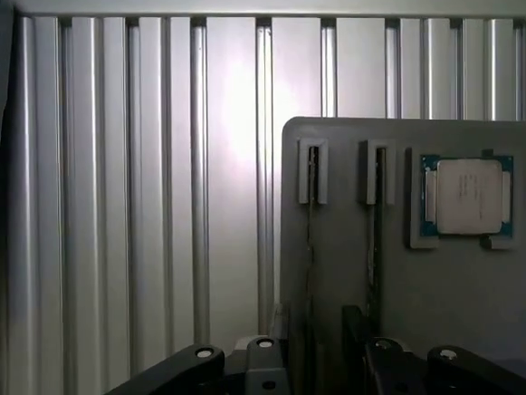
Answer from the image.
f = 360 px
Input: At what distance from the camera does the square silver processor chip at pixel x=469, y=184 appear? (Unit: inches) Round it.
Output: 8
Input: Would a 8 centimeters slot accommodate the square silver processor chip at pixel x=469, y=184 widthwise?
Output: yep
